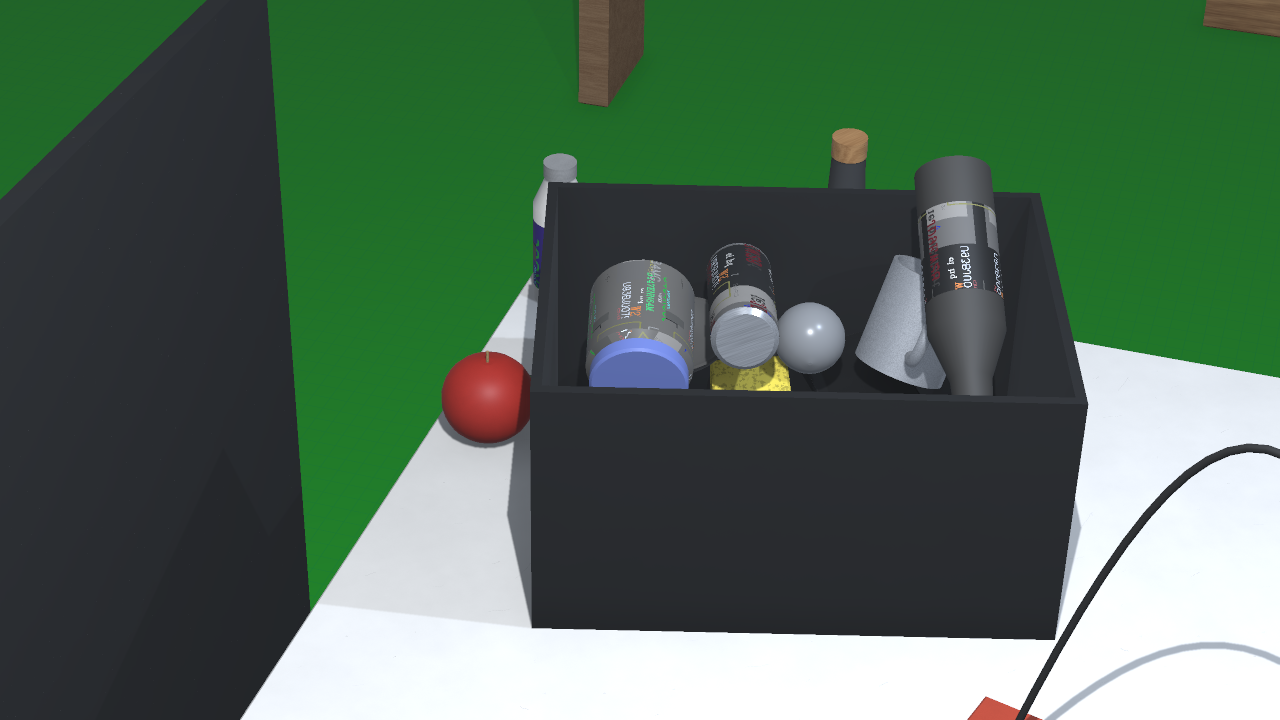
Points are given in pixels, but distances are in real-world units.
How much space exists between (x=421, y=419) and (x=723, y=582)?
1.88 m

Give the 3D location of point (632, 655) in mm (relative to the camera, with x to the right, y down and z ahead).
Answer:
(-6, 223, 1919)

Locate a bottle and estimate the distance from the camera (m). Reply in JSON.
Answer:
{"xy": [961, 270], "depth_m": 1.921}

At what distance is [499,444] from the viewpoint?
7.024 feet

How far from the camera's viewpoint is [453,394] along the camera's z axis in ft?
6.91

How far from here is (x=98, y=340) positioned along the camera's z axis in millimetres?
2155

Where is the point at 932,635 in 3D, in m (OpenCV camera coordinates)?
(0.223, 0.210, 1.942)

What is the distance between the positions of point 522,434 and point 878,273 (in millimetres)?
330

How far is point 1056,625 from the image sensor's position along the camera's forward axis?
1935 millimetres

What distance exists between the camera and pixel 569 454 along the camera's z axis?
6.073ft

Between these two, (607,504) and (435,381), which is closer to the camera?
(607,504)

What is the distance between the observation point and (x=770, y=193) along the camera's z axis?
2.06m

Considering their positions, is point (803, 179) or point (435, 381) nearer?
point (435, 381)

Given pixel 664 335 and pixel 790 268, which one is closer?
pixel 664 335

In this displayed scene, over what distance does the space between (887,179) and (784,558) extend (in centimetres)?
252.9

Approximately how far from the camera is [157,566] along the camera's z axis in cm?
235.8

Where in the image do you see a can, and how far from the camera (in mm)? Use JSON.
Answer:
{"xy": [742, 306], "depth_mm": 1951}

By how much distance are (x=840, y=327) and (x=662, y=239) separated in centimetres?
17.6

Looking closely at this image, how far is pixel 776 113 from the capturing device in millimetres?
4559
